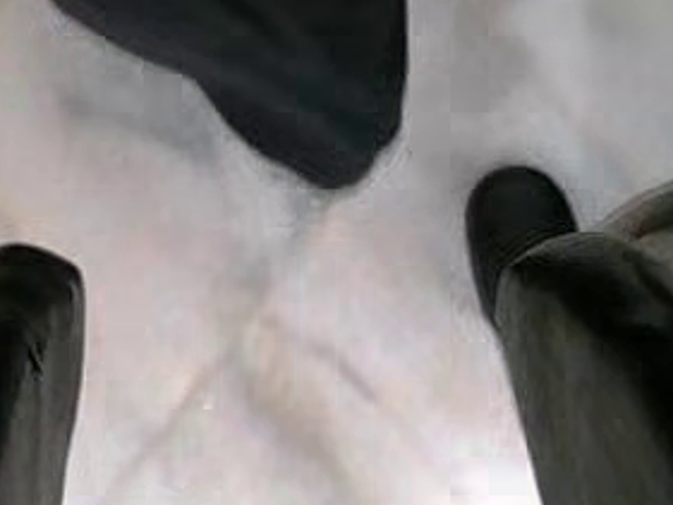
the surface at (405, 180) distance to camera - 648mm
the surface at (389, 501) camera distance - 678mm
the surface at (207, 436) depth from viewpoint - 674mm
